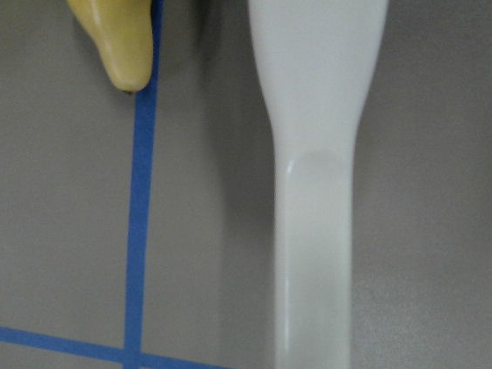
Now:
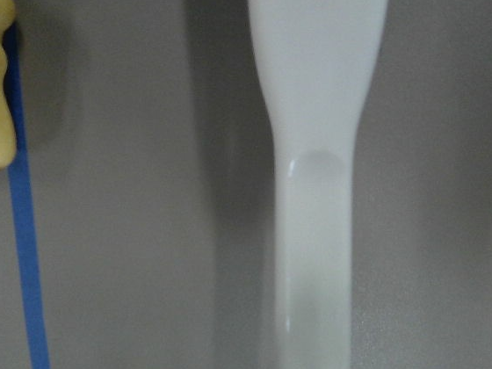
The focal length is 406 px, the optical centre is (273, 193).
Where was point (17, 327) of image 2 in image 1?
[118, 261]
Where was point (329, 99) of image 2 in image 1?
moved
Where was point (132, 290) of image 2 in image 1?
[238, 237]
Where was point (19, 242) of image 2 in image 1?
[135, 173]
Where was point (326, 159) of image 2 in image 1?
moved
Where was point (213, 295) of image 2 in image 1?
hidden
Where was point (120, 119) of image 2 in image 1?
hidden
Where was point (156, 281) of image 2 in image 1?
[265, 231]
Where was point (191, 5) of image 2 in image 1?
out of view
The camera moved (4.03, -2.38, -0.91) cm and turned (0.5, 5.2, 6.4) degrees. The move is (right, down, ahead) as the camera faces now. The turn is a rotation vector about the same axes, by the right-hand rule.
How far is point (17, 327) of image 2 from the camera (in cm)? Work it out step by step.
In image 1: (118, 261)
Lens distortion: small
Without the rotation = (118, 261) rotated by (-0.5, -5.2, -6.4) degrees = (83, 287)
Parallax in x = 83 - 17 = 66 px
Pixels from centre = 83 - 273 = -190 px
Depth = (focal length × move right - pixels from centre × move ahead) / parallax = (406 × 4.03 - (-190) × (-0.91)) / 66 = (1636.18 - 172.9) / 66 = 1463.28 / 66 = 22.2 cm
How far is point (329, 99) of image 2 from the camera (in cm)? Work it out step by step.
In image 1: it moved, so can't triangulate
Estimated depth ≈ 10.7 cm
